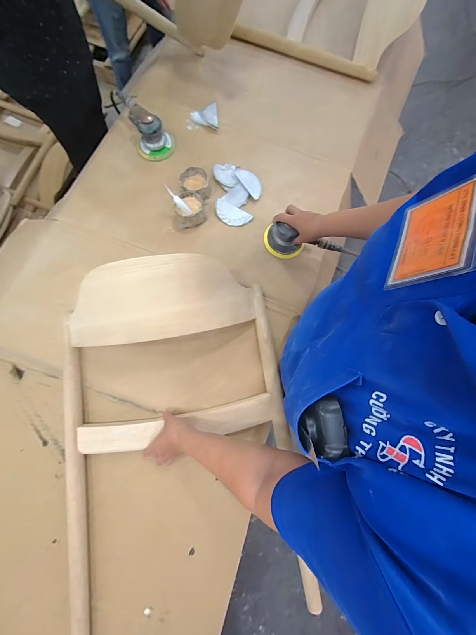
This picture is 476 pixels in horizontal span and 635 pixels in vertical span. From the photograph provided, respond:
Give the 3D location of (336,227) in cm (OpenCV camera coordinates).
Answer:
(21.6, -19.6, 58.0)

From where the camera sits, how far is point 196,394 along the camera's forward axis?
2.170 ft

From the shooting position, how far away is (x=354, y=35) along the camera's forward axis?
40.96 inches

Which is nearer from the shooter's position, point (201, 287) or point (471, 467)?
point (471, 467)

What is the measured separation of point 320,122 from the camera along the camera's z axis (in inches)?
33.82

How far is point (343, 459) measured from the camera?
20.6 centimetres

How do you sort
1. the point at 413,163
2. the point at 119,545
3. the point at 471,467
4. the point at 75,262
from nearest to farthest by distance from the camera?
the point at 471,467, the point at 119,545, the point at 75,262, the point at 413,163

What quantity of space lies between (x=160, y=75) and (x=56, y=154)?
776 millimetres

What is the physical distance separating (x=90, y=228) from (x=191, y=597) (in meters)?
0.925

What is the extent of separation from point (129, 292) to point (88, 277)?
10.2cm

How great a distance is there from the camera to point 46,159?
1329 millimetres

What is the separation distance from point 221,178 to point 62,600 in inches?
42.09

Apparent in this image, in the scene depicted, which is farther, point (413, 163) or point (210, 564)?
point (413, 163)

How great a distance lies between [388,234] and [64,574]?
86.8 cm

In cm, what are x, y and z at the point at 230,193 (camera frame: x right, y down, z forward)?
(-2.4, -36.7, 78.5)

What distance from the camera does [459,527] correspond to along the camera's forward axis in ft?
0.438

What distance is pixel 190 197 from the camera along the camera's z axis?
2.432 ft

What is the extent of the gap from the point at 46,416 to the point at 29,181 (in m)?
1.320

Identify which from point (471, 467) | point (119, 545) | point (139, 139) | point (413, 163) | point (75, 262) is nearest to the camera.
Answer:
point (471, 467)

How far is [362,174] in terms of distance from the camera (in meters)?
0.902

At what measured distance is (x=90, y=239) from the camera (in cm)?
74.3

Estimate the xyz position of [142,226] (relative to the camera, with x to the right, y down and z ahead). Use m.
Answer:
(-0.271, -0.258, 0.751)

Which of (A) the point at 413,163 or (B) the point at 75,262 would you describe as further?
(A) the point at 413,163
